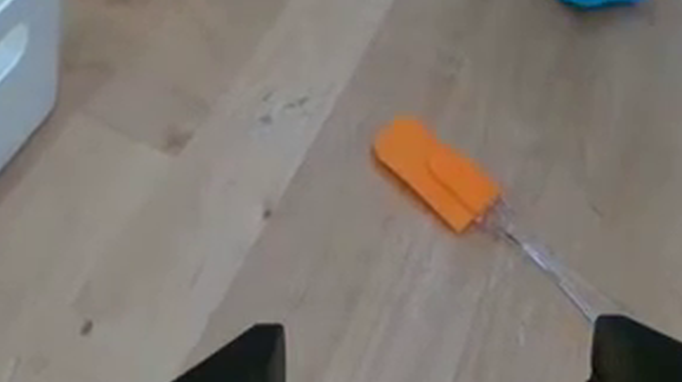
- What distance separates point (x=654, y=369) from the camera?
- 8.6 cm
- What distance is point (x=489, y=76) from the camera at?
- 38.9 cm
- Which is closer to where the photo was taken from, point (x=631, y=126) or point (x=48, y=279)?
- Point (x=48, y=279)
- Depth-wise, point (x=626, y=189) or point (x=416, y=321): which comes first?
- Point (x=416, y=321)
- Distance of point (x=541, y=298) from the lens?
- 32.0 cm
